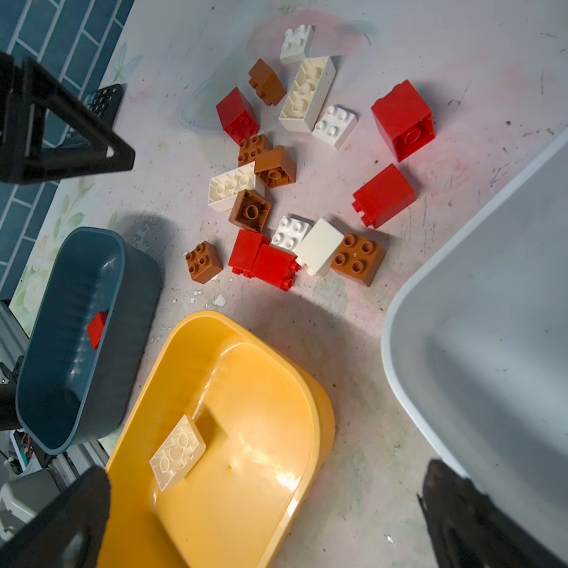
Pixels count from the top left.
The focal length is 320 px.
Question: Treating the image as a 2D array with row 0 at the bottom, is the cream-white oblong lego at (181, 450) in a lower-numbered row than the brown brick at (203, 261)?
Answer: Yes.

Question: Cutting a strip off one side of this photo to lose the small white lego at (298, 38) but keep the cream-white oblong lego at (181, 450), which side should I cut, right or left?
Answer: Right.

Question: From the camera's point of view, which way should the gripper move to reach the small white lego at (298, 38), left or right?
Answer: Right.

